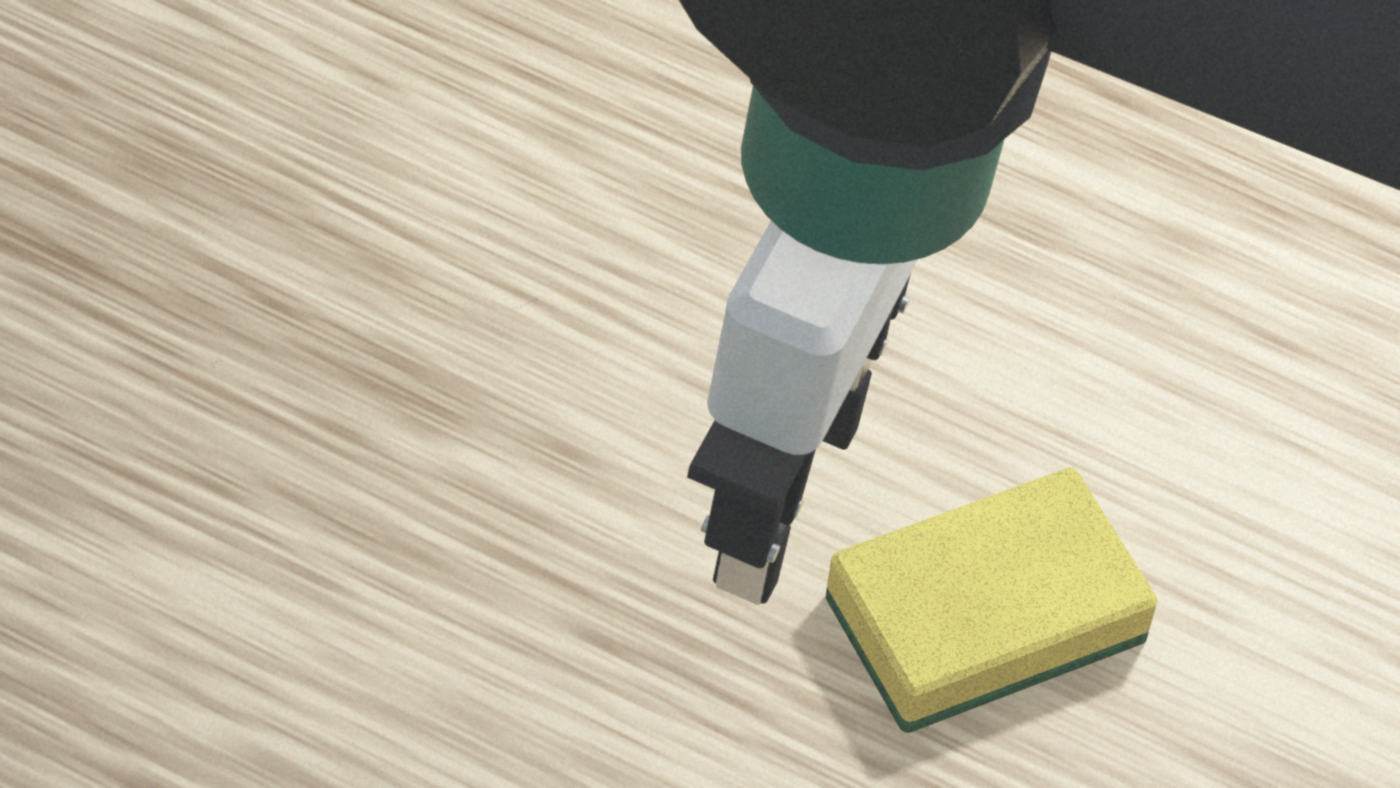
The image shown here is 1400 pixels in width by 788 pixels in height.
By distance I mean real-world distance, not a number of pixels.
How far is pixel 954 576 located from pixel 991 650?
3.0 cm

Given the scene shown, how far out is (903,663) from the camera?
50.24 inches

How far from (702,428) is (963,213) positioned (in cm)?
45.7

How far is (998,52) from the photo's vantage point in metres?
0.797

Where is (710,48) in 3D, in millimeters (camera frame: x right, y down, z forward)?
(4, -126, 1457)

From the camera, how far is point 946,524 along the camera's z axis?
1.309m

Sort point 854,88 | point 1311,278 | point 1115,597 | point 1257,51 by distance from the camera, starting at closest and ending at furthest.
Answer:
point 1257,51 → point 854,88 → point 1115,597 → point 1311,278

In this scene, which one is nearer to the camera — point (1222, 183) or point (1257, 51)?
point (1257, 51)

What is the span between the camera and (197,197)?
1.403 meters

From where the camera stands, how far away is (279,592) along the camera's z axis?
4.293 feet

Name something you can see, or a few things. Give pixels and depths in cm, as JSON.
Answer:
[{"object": "sponge", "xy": [989, 599], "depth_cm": 129.2}]

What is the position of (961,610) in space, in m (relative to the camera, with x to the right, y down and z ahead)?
(0.084, 0.070, 1.289)

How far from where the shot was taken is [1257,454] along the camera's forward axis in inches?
53.72

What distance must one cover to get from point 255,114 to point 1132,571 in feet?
1.181

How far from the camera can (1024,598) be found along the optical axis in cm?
129.3

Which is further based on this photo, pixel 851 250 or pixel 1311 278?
pixel 1311 278

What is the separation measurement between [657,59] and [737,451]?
0.532 m

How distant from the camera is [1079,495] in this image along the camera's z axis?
4.326 ft
